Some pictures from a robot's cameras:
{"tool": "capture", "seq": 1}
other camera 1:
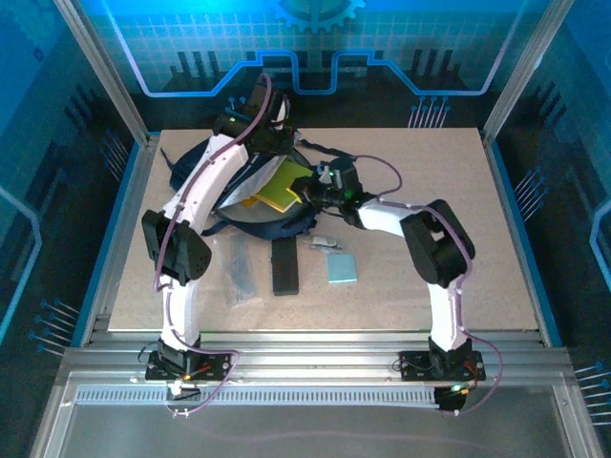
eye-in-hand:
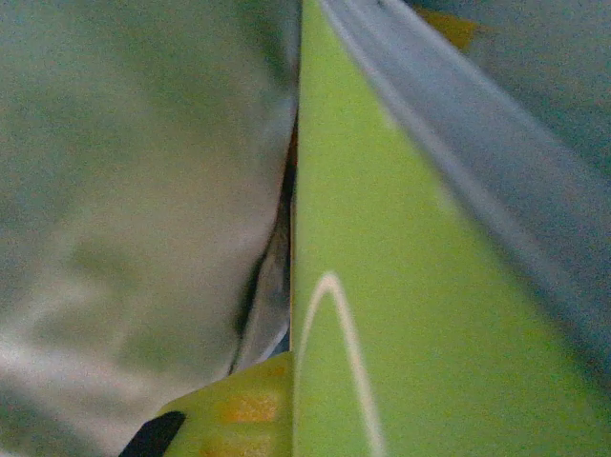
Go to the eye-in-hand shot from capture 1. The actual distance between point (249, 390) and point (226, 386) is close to 0.5 centimeters.
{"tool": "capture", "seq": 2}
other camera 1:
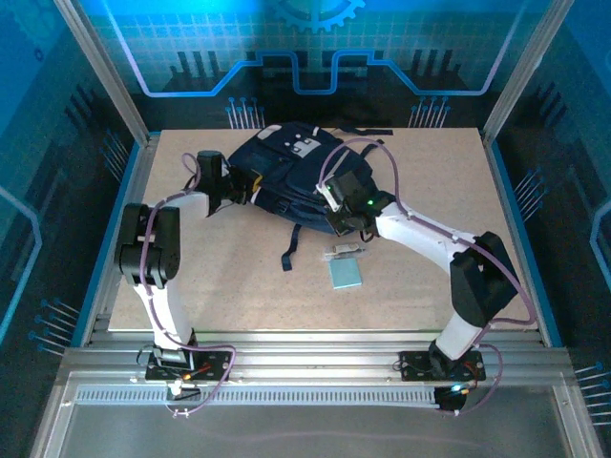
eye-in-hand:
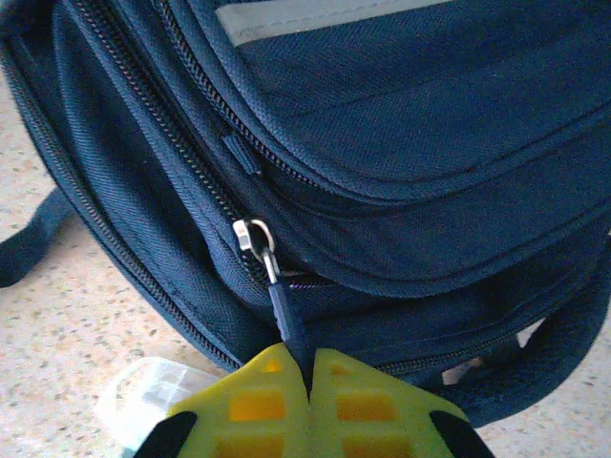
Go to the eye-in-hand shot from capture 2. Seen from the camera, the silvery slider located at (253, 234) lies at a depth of 10.2 centimeters.
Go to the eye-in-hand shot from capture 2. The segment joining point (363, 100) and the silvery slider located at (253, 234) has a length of 4.9 centimeters.
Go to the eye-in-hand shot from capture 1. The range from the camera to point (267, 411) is 6.5 centimeters.
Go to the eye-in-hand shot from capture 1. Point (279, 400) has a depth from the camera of 6.8 centimeters.
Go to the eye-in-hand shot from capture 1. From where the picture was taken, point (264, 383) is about 7.3 centimeters away.
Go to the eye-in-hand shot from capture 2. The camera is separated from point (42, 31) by 13.1 centimeters.
